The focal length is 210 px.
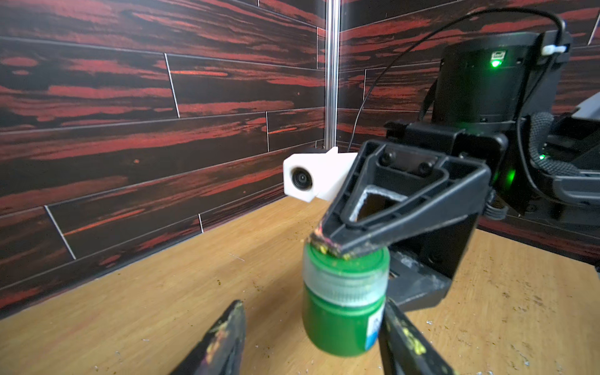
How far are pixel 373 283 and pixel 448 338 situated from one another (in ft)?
1.066

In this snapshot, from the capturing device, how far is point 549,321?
0.316 m

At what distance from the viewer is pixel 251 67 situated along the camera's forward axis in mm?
524

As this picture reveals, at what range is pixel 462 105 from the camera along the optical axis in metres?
0.141

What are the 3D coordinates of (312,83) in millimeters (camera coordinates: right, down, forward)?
(18, -330, 697)

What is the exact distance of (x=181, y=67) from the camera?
41.5 centimetres

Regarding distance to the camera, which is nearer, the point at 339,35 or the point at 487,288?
the point at 487,288

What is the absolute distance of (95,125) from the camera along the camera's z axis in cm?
35.1

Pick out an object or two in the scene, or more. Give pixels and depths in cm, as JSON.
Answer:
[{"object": "paint jar", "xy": [341, 318], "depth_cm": 7.8}, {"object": "green-topped lid", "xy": [344, 269], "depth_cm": 7.6}]

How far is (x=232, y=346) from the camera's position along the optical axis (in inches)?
3.32

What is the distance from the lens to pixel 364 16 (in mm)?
625

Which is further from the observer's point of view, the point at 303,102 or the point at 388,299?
the point at 303,102

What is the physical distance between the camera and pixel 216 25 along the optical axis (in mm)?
440

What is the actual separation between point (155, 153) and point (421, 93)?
0.665 metres

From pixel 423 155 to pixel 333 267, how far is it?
77mm

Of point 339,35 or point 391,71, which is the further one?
point 339,35

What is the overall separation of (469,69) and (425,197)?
10.2 cm

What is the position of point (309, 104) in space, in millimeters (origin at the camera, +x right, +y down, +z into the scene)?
(8, -271, 712)
